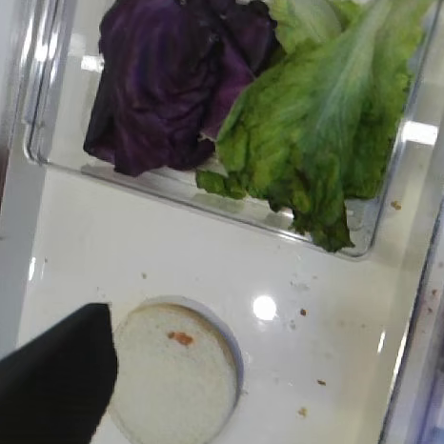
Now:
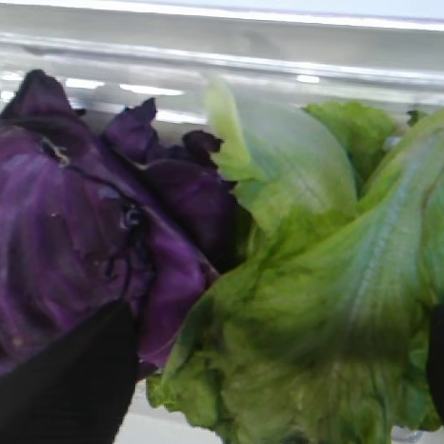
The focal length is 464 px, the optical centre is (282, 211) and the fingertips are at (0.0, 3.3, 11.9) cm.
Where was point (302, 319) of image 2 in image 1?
[304, 87]
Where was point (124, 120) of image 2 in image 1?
out of view
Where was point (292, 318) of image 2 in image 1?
[298, 87]
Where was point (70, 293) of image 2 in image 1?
[170, 84]
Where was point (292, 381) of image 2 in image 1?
[292, 126]
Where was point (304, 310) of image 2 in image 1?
[305, 82]
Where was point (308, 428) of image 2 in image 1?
[297, 156]
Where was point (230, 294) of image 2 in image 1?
[265, 78]
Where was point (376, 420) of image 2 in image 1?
[335, 168]
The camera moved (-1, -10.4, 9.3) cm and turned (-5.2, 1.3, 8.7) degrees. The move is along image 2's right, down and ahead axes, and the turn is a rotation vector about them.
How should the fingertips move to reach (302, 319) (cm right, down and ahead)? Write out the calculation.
Same point in image 1: (304, 87)
Lens distortion: small
Corrected for the turn = (304, 87) rotated by (5.2, -1.3, -8.7) degrees = (271, 40)
Shift in y = 40 - 319 = -279 px
Pixels from centre = 40 - 211 = -171 px
Depth = (focal length * move down - pixels from centre * move ahead) / shift = (464 * (-10.4) - (-171) * 9.3) / (-279) = (-4825.6 - (-1590.3)) / (-279) = -3235.3 / (-279) = 11.6 cm
Right of the camera = (x - centre x) * depth / focal length = (302 - 282) * 11.6 / 464 = 0.5 cm
Down from the camera = (y - centre y) * depth / focal length = (319 - 211) * 11.6 / 464 = 2.7 cm
Offset = (right, down, depth) - fingertips = (0.5, 2.7, 11.6) - (0.0, 3.3, 11.9) = (0.5, -0.6, -0.3) cm
Between the fingers? yes
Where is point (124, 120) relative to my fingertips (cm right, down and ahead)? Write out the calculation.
Same point in image 1: out of view, so can't triangulate
Depth ~ 14.1 cm
Right of the camera = (x - centre x) * depth / focal length = (124 - 282) * 14.1 / 464 = -4.8 cm
Down from the camera = (y - centre y) * depth / focal length = (120 - 211) * 14.1 / 464 = -2.8 cm
Offset = (right, down, depth) - fingertips = (-4.8, -2.8, 14.1) - (0.0, 3.3, 11.9) = (-4.8, -6.1, 2.2) cm
Between the fingers? no
